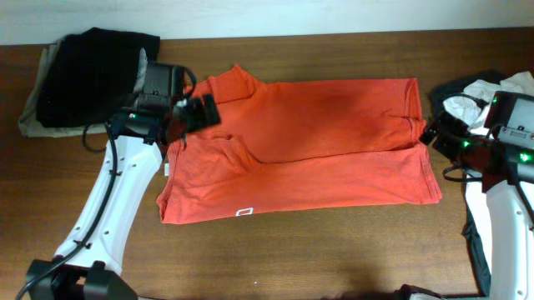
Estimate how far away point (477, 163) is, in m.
0.53
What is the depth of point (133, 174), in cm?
48.1
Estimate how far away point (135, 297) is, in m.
0.47
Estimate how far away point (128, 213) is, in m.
0.47
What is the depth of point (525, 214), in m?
0.45
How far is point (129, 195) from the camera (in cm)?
47.0
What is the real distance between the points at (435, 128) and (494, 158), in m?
0.19
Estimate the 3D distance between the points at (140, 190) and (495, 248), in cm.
45.4
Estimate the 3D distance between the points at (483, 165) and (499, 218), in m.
0.07
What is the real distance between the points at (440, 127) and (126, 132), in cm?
52.4
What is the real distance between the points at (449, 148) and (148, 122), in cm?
50.2
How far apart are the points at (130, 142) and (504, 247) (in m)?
0.48
